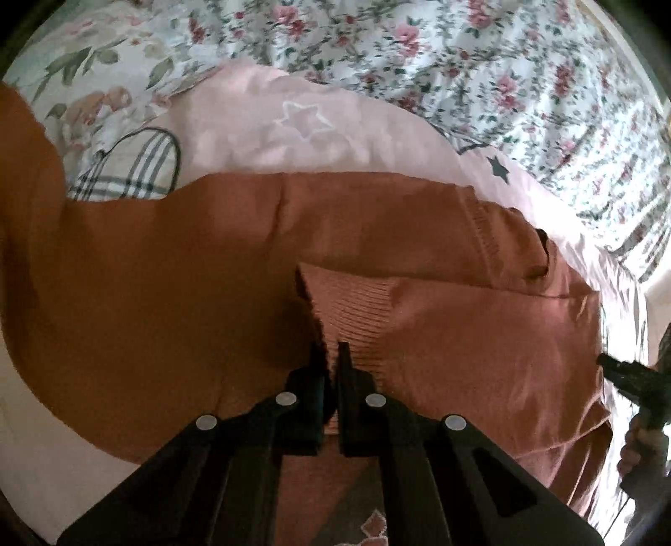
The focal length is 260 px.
Q: Which object lies further away from the lens, point (188, 234) or point (126, 333)?
a) point (188, 234)
b) point (126, 333)
A: a) point (188, 234)
Q: Next, the distance between point (188, 234) and point (414, 265).
a) 9.3 cm
b) 16.0 cm
A: b) 16.0 cm
Q: Find the distance between point (450, 252) and the camera.
a) 19.5 cm
b) 28.6 cm
A: a) 19.5 cm
Q: Point (149, 234) from point (450, 252), distance?
a) 13.2 cm
b) 39.4 cm
c) 22.8 cm
d) 68.2 cm
A: c) 22.8 cm
